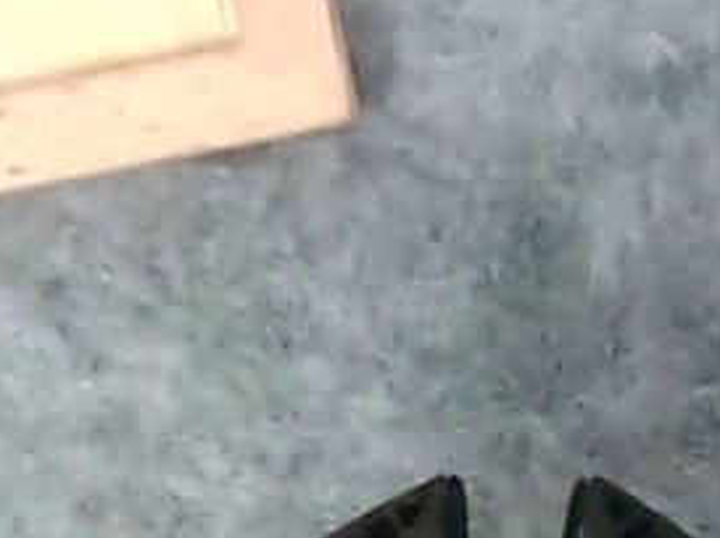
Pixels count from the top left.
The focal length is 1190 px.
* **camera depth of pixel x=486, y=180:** 5.4 in
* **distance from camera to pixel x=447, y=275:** 5.5 in
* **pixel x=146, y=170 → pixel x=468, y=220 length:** 1.5 in
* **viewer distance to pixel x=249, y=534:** 5.6 in
